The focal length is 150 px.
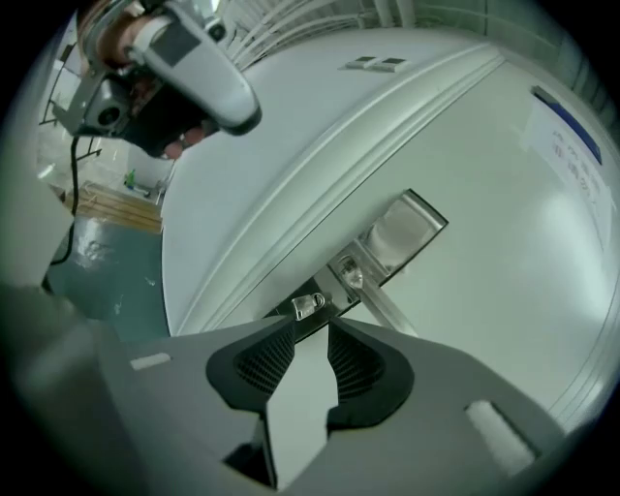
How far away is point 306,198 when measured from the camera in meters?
0.23

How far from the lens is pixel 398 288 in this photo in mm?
160

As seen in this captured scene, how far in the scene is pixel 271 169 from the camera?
0.988ft

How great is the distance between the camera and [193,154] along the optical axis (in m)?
0.30

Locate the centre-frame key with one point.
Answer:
[309,305]

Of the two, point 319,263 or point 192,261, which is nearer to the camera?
point 319,263

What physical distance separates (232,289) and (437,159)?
43.7 centimetres

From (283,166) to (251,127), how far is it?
244 mm

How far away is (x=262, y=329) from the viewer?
0.08m

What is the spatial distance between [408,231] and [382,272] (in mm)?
60

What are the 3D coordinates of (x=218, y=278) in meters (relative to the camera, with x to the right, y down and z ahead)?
(-0.216, 0.075, 0.302)

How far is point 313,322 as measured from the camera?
0.634 feet

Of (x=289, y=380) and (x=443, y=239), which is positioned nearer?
(x=443, y=239)

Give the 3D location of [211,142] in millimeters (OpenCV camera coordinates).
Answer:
(-284, -294, 317)

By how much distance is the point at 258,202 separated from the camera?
0.26 m

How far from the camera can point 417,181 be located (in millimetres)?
166

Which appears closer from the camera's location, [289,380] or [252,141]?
[289,380]

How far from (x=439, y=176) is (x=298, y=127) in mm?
317
